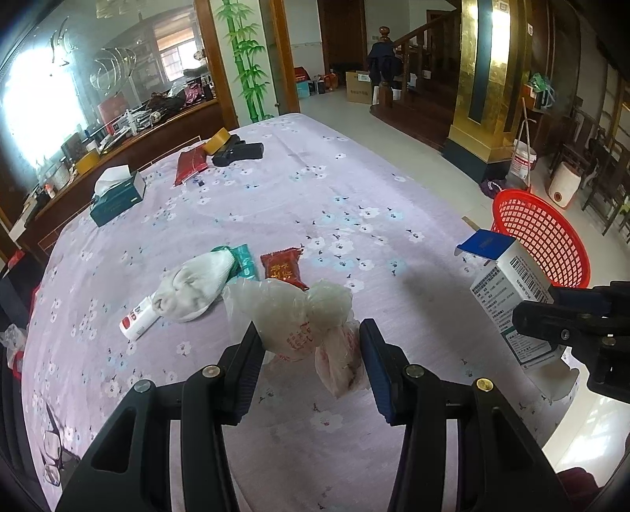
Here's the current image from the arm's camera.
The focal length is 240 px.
**From where this photo was taken, how far away is the point at <297, 416>?**
178 mm

**Report the depth difference of the point at <349, 115> with respect to the point at <476, 220>.**
1280 mm

**what is distance of the point at <289, 242> to the camera**
303 mm

**Distance of the point at <324, 112> from the lens?**
2720 mm

**what depth is the point at <201, 283> at**
223 mm

**What's the camera's distance to the point at <484, 271>?**
117 mm

**Tell me the distance between the point at <484, 271> and the point at <324, 112>.**
3248 mm

